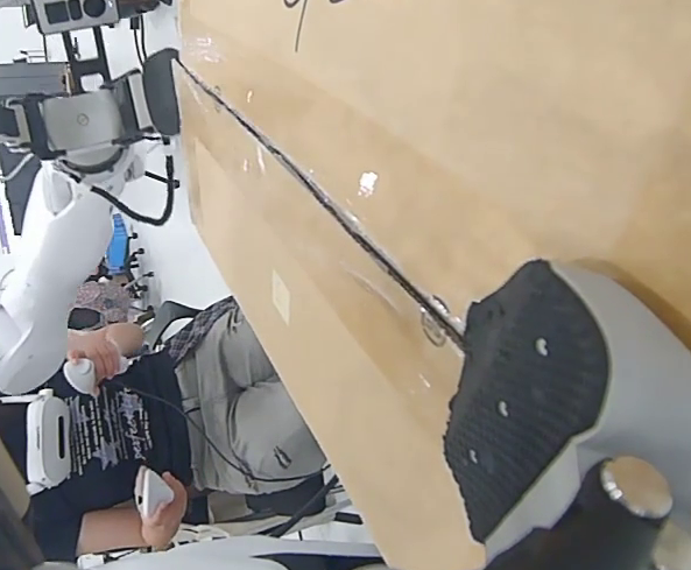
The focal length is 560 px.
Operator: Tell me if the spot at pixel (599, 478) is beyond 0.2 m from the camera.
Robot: no
